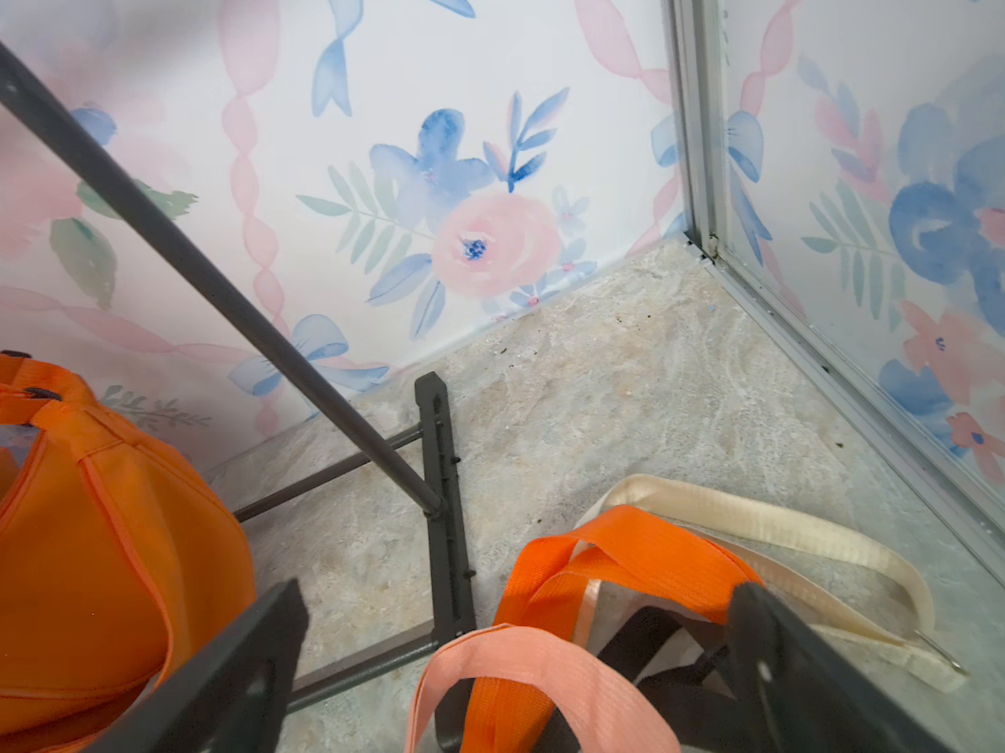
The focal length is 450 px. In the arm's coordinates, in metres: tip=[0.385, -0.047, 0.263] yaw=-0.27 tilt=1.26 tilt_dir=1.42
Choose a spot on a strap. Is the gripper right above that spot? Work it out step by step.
Strap: at (612, 717)
Where the gripper would land: (659, 729)
Offset right in the picture ≈ -0.027 m
Offset up in the picture ≈ 0.008 m
Picture right, in the arm's axes = (cos(yaw), sin(yaw)) = (cos(-0.27), sin(-0.27)) = (0.964, -0.267)
Picture up, in the arm's axes = (-sin(yaw), cos(yaw)) = (0.267, 0.964)
Move = offset right × picture right + offset up × picture up = -0.027 × (0.964, -0.267) + 0.008 × (0.267, 0.964) = (-0.024, 0.015) m
Target = tip + move = (0.385, -0.047) + (-0.024, 0.015) = (0.361, -0.032) m
Distance to move = √((-0.024)² + 0.015²) = 0.028 m
Lined up (within 0.02 m)? 0.028 ≥ 0.02, so no
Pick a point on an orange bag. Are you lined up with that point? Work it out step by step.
Orange bag: at (81, 564)
Where the gripper would land: (659, 729)
Offset right in the picture ≈ -0.412 m
Offset up in the picture ≈ 0.100 m
Picture right, in the arm's axes = (cos(yaw), sin(yaw)) = (cos(-0.27), sin(-0.27)) = (0.964, -0.267)
Picture up, in the arm's axes = (-sin(yaw), cos(yaw)) = (0.267, 0.964)
Move = offset right × picture right + offset up × picture up = -0.412 × (0.964, -0.267) + 0.100 × (0.267, 0.964) = (-0.370, 0.206) m
Target = tip + move = (0.385, -0.047) + (-0.370, 0.206) = (0.015, 0.159) m
Distance to move = √((-0.370)² + 0.206²) = 0.423 m
Lined up (within 0.02 m)? 0.423 ≥ 0.02, so no
